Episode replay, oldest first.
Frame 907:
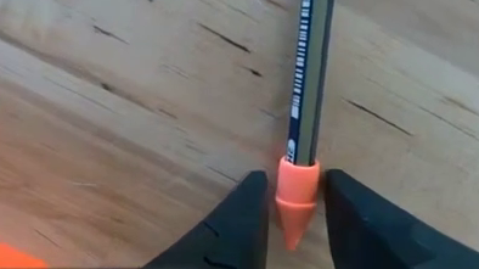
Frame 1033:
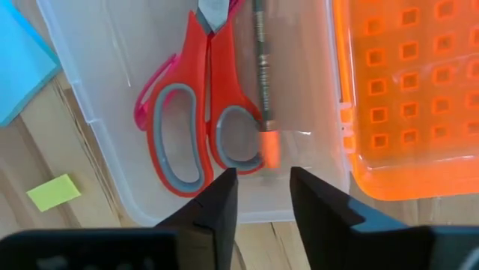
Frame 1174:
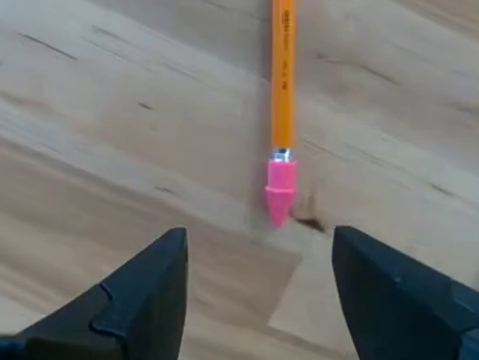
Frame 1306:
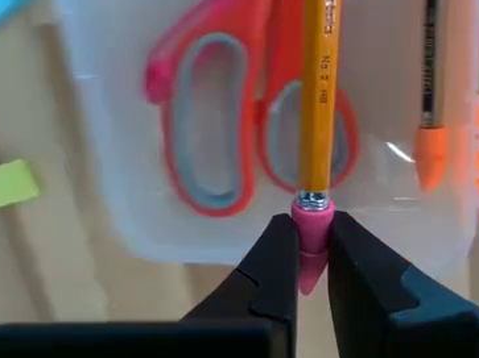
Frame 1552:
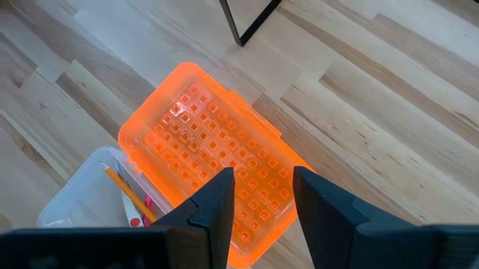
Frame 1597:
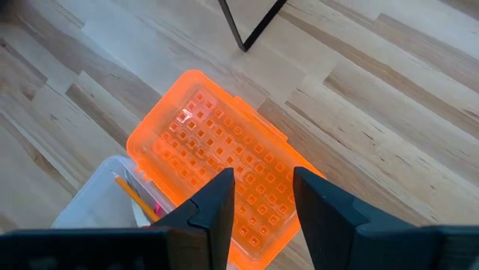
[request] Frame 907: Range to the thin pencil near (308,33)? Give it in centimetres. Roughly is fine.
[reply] Approximately 9cm.
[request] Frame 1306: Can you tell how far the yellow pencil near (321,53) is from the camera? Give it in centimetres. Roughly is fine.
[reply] Approximately 8cm.
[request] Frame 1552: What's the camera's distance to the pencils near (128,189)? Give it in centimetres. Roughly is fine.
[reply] Approximately 29cm.
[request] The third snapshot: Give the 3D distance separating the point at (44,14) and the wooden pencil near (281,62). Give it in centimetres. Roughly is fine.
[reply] Approximately 9cm.
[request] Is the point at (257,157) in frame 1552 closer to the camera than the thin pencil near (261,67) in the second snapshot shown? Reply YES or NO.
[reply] NO.
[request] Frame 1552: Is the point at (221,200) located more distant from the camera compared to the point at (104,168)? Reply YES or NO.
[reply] NO.
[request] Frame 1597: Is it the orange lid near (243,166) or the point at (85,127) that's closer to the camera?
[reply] The orange lid near (243,166).
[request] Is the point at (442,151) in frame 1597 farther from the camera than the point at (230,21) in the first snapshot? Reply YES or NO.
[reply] YES.
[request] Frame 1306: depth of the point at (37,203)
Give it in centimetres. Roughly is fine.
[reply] Approximately 23cm.
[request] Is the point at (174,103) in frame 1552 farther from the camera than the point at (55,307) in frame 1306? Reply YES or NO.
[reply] YES.
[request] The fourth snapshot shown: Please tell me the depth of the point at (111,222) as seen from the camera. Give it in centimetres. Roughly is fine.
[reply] Approximately 22cm.
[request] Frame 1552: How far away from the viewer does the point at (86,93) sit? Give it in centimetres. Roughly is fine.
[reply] Approximately 34cm.
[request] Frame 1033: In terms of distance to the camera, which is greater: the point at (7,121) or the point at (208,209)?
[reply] The point at (7,121).
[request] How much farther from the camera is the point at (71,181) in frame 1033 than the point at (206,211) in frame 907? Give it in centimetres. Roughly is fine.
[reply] 8cm.
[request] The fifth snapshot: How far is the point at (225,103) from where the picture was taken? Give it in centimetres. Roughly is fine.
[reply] Approximately 30cm.
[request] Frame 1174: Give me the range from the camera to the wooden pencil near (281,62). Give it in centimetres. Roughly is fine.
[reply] Approximately 16cm.
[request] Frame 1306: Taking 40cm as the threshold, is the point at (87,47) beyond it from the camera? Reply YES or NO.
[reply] NO.
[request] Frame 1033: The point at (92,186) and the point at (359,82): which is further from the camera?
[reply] The point at (92,186).
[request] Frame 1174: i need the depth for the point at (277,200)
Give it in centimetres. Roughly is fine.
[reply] Approximately 17cm.
